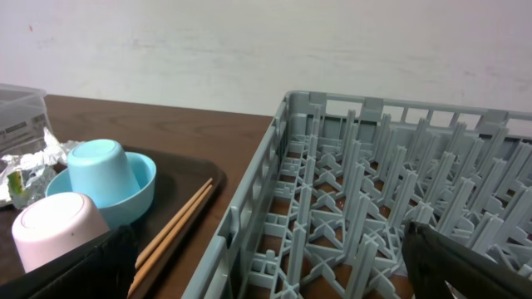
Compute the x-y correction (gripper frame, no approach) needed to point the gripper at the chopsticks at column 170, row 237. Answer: The in-plane displacement from the gripper axis to the chopsticks at column 170, row 237 amounts to 10.1 cm to the left and 13.6 cm down.
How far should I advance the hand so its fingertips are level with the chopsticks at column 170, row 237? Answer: To be level with the chopsticks at column 170, row 237, the gripper must still advance 15.1 cm.
